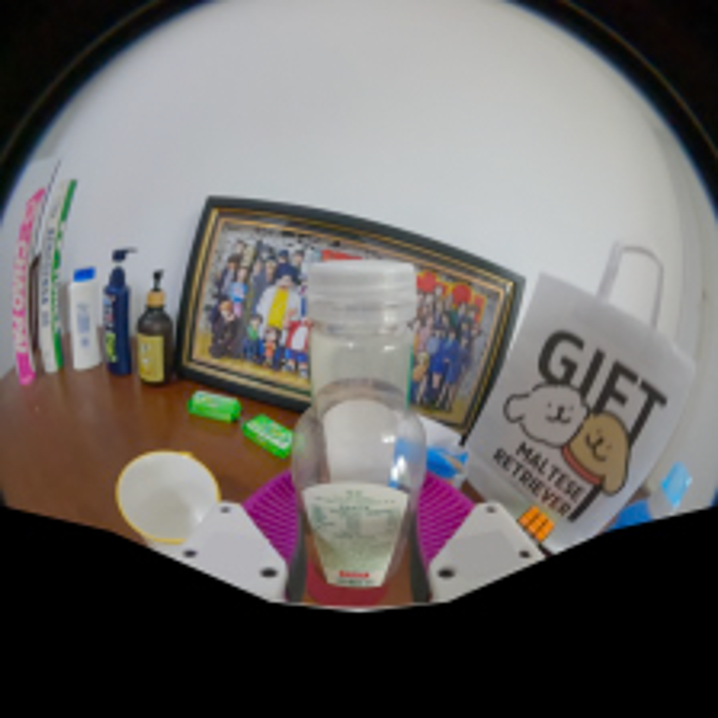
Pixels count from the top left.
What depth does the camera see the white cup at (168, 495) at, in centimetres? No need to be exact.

20 centimetres

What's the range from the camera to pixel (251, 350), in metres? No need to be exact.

0.46 metres

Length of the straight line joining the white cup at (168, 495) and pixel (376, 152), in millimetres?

616 millimetres

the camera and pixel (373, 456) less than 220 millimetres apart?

yes

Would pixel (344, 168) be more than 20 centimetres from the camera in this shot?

yes

